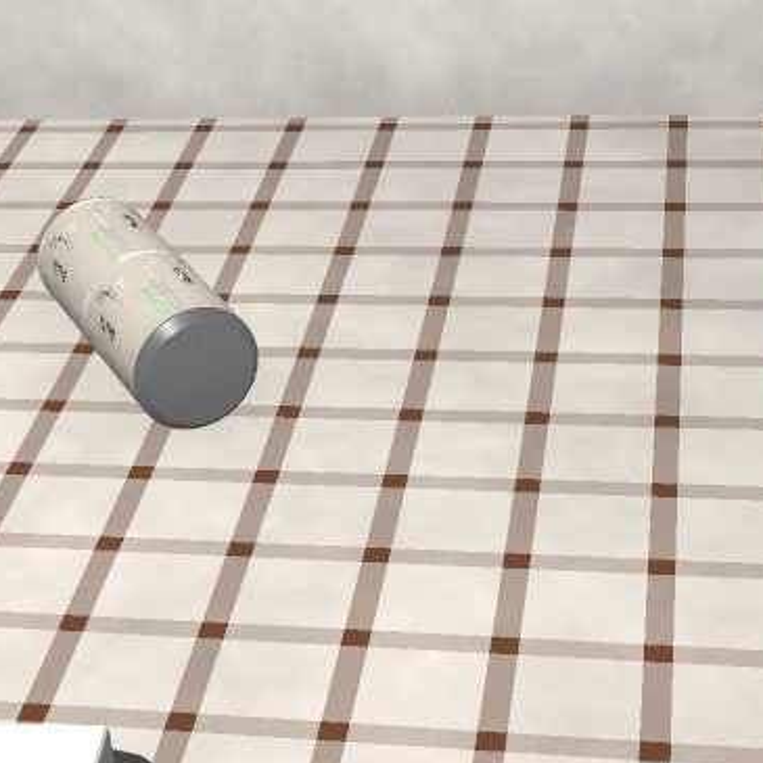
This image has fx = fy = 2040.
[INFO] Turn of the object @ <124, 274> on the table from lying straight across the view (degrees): 64°
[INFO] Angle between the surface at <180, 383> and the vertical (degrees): 0°
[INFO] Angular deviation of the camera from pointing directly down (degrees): 61°
